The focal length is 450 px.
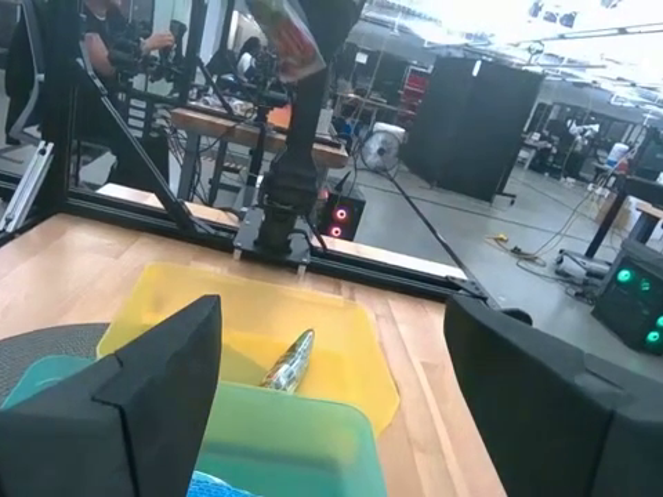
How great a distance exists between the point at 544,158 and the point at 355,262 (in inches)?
223.27

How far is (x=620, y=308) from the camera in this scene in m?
3.26

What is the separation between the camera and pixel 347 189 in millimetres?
2969

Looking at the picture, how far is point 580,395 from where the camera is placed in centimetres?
6.7

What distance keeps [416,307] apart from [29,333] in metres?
0.54

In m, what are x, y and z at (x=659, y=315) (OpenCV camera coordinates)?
(2.085, 0.427, 2.985)

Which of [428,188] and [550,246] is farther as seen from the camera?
[428,188]

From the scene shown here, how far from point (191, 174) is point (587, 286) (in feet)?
10.82

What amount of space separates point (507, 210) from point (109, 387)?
5.99m

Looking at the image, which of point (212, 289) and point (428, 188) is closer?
point (212, 289)

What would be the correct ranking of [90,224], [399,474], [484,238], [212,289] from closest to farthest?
[399,474], [212,289], [90,224], [484,238]

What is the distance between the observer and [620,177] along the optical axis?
12.191ft

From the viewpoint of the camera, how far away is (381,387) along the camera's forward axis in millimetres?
416

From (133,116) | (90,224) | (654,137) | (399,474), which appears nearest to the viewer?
(399,474)

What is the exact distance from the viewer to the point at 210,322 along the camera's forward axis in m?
0.09

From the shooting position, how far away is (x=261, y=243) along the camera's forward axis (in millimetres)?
723

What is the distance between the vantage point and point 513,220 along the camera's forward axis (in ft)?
17.46

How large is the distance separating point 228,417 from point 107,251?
1.237ft

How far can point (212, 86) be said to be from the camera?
2115 mm

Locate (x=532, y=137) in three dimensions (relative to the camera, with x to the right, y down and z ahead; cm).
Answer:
(249.2, -138.9, 570.9)

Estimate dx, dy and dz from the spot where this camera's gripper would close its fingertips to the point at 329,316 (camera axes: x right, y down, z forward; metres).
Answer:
(-0.006, 0.065, 0.429)

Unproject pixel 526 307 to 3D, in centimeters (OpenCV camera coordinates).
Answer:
(136.9, 41.2, 324.1)

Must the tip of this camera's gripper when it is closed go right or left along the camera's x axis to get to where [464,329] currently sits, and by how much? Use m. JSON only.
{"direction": "right", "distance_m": 0.027}

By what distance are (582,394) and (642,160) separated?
436.9 cm

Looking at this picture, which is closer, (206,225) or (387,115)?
(206,225)

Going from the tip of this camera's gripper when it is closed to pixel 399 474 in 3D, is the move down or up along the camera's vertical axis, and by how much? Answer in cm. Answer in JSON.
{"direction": "down", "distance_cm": 18.5}

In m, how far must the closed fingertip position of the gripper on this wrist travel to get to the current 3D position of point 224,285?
0.42
